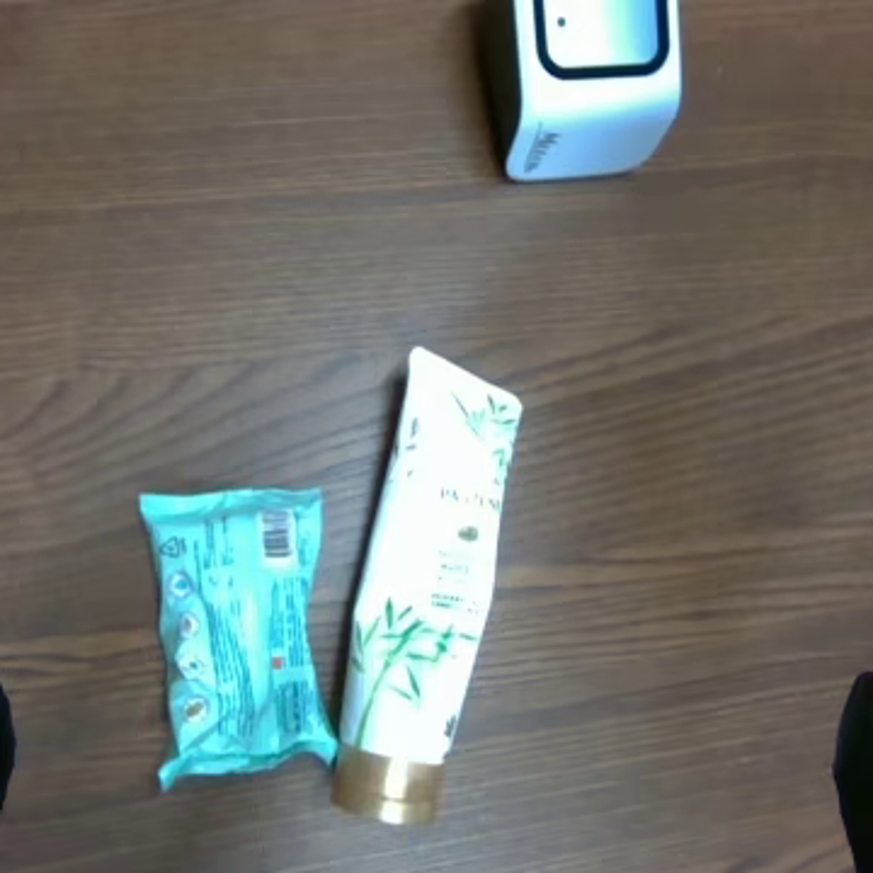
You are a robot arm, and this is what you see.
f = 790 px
Question: Trading the positions of the tube and the packet @ [231, 537], which of them, the tube or the packet @ [231, 537], moves to the left?
Answer: The tube

Question: Which way, right or left, should the view swing so the shot moves off the tube and onto the packet @ [231, 537]?
Answer: Left

